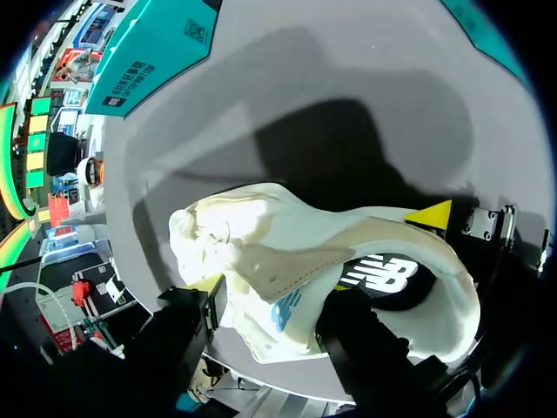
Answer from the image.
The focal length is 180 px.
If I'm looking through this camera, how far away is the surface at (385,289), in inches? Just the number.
4.4
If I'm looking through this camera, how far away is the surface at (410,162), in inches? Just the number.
5.0
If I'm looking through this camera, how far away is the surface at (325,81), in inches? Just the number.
5.8
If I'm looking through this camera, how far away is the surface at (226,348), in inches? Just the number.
11.2
